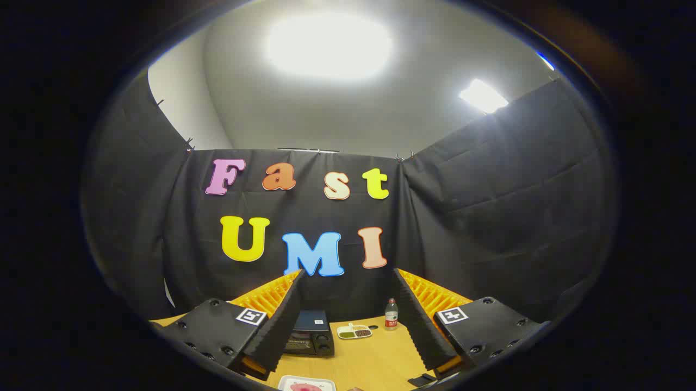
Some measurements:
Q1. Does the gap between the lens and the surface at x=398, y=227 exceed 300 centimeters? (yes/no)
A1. no

